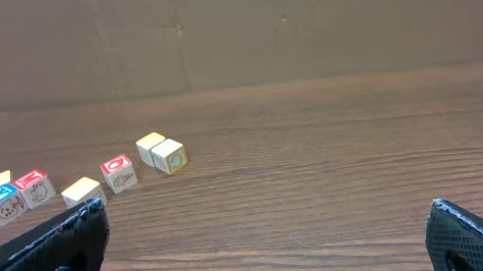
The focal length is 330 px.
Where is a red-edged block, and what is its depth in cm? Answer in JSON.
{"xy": [34, 183], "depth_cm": 38.8}
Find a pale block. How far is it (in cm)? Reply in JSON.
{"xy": [4, 205], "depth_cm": 36.8}
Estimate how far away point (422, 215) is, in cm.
31.0
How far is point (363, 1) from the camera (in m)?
0.573
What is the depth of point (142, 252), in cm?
31.5
